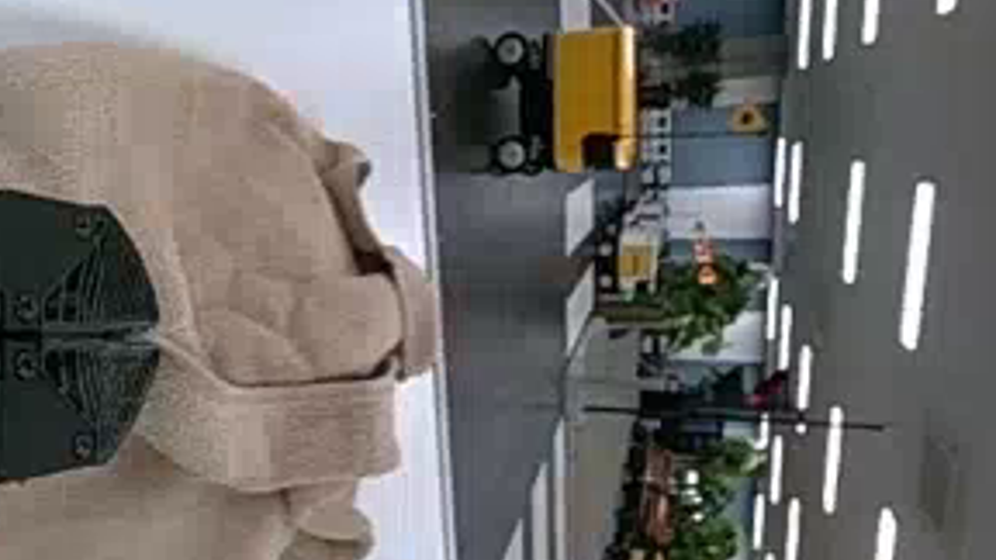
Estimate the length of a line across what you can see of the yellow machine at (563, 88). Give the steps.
Real span ≈ 69.1 cm
Opposite edges: (563, 36), (563, 171)
Span in the image = 171 - 36 = 135 px
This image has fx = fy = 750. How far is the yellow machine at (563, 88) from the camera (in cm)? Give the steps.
Depth = focal length * real span / span in the image = 750 * 69.1 / 135 = 383.9 cm
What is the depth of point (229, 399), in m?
0.31
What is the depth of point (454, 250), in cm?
350.9
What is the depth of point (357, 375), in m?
0.35
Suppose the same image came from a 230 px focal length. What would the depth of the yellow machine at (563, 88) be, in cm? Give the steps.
Depth = focal length * real span / span in the image = 230 * 69.1 / 135 = 117.7 cm
